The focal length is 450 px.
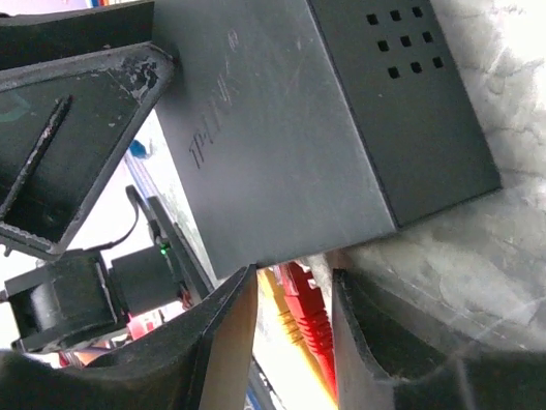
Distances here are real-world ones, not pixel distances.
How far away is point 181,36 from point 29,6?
0.512 m

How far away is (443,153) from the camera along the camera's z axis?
7.4cm

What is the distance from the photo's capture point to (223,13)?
0.360 ft

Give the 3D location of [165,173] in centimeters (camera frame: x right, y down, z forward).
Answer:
(-9.6, -2.8, 41.6)

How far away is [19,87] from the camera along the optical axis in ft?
0.510

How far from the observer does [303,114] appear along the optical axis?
86 millimetres

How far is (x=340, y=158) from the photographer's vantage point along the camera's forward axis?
0.256 feet

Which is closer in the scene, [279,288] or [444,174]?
[444,174]

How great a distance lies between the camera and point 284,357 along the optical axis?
249 mm

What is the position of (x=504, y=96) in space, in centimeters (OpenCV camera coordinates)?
(3.9, -1.8, 7.3)

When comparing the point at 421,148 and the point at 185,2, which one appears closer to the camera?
the point at 421,148

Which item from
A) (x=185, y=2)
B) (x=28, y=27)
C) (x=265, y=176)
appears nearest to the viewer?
(x=265, y=176)

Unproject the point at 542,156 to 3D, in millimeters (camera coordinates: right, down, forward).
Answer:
(44, -8, 69)

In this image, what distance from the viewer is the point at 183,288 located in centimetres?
45.3

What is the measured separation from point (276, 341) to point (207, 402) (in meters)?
0.184

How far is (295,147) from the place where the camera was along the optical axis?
0.305 ft

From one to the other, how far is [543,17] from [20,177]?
0.169 meters

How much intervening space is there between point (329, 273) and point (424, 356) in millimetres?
87

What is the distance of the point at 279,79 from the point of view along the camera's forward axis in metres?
0.091

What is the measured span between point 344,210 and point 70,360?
1.370 ft

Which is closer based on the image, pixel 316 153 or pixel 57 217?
pixel 316 153

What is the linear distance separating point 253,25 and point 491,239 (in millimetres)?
66

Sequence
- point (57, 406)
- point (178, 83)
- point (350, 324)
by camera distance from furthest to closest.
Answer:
point (178, 83) > point (350, 324) > point (57, 406)
